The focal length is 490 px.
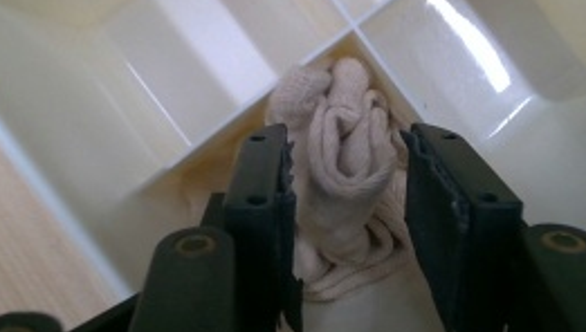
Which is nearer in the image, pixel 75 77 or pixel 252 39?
pixel 75 77

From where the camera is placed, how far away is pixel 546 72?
155 mm

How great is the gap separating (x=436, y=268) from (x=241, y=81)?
9.8 centimetres

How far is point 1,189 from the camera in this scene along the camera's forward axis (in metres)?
0.167

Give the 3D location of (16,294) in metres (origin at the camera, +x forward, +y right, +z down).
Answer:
(0.171, -0.093, 0.043)

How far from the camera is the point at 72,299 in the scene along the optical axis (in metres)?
0.170

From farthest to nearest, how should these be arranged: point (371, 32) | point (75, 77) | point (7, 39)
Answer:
point (371, 32)
point (75, 77)
point (7, 39)

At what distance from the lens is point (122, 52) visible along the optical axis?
15.9cm

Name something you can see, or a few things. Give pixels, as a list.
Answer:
- rolled beige cloth [337, 115]

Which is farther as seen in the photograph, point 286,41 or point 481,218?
point 286,41

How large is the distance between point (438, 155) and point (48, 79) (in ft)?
0.297

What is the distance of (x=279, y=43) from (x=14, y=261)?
116 mm

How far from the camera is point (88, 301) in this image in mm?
170

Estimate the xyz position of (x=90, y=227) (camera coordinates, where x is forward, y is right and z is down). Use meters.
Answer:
(0.089, -0.036, 0.011)

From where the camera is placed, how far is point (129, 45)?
0.159 metres

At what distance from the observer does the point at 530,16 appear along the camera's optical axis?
153 mm

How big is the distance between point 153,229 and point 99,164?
19 mm

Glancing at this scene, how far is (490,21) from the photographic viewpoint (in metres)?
0.154
